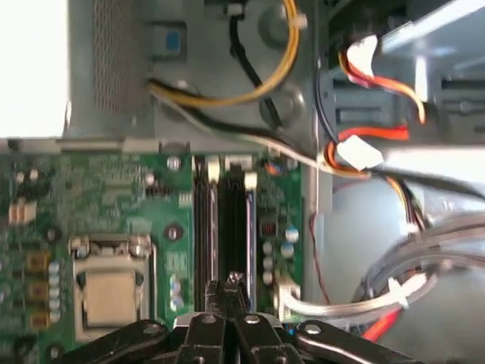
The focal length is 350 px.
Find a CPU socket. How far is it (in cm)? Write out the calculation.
Location: (113, 267)
Edge pixels: (73, 289), (154, 284)
Apparent size = √((154 - 73)² + (289 - 284)²) = 81 px
True size ≈ 5.0 cm
Depth = focal length · true size / apparent size = 350 · 5.0 / 81 = 21.6 cm
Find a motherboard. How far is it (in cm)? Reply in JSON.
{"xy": [51, 250], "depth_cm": 21.6}
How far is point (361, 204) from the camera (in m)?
0.24
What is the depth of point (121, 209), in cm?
21.7
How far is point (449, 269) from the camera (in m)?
0.16
